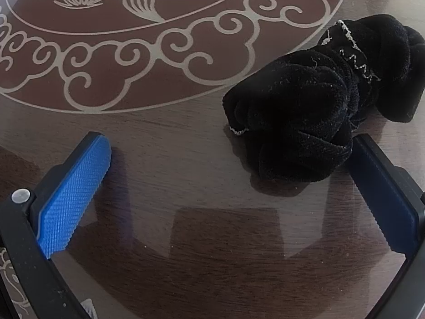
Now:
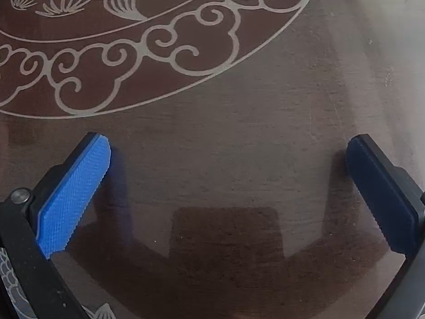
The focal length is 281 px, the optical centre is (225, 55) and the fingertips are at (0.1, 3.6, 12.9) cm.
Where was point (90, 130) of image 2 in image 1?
[93, 129]
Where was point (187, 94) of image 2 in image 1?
[196, 103]
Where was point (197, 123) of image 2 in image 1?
[203, 135]
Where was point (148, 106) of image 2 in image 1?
[155, 111]
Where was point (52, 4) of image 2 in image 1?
out of view
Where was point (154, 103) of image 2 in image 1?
[162, 108]
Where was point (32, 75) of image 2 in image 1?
[44, 65]
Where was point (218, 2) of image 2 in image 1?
[238, 10]
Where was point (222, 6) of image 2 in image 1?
[242, 15]
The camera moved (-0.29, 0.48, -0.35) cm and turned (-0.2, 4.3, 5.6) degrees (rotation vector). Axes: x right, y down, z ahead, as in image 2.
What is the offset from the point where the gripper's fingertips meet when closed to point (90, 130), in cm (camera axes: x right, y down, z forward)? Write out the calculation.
In image 1: (93, 129)
Lens distortion: too large to triangulate
Estimated depth ≈ 11.9 cm
Right of the camera ≈ -6.4 cm
Down from the camera ≈ 3.5 cm
Offset = (right, down, depth) − fingertips = (-6.4, 3.5, 11.9) − (0.1, 3.6, 12.9) = (-6.5, -0.1, -1.0) cm
Between the fingers? no
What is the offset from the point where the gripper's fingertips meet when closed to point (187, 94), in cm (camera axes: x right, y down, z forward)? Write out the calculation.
In image 1: (196, 103)
Lens distortion: small
Without the rotation = (196, 103) rotated by (0.2, -4.3, -5.6) degrees = (179, 106)
Shift in y = 106 − 94 = 12 px
Pixels from centre = 106 − 55 = 51 px
Depth = (focal length × move down − pixels from centre × move ahead) / shift = (281 × 0.48 − 51 × (-0.35)) / 12 = (134.88 − (-17.85)) / 12 = 152.73 / 12 = 12.7 cm
Right of the camera = (x − centre x) × depth / focal length = (187 − 225) × 12.7 / 281 = -1.7 cm
Down from the camera = (y − centre y) × depth / focal length = (94 − 55) × 12.7 / 281 = 1.8 cm
Offset = (right, down, depth) − fingertips = (-1.7, 1.8, 12.7) − (0.1, 3.6, 12.9) = (-1.8, -1.8, -0.2) cm
Between the fingers? maybe
